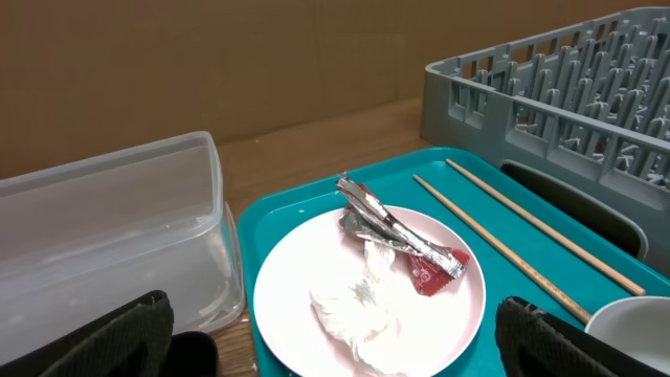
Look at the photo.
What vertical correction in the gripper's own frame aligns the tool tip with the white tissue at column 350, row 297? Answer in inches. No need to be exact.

The gripper should go 5 in down.

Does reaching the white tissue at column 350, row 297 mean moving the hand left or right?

It's right for the white tissue at column 350, row 297.

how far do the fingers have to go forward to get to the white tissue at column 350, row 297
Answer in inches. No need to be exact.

About 6 in along the axis.

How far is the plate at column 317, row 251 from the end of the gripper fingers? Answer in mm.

235 mm from the fingertips.

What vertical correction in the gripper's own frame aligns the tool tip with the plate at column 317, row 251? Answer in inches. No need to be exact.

It's 5 in down in the gripper's frame.

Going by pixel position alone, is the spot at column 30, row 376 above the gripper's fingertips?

No.

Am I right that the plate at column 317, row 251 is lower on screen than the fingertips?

No.

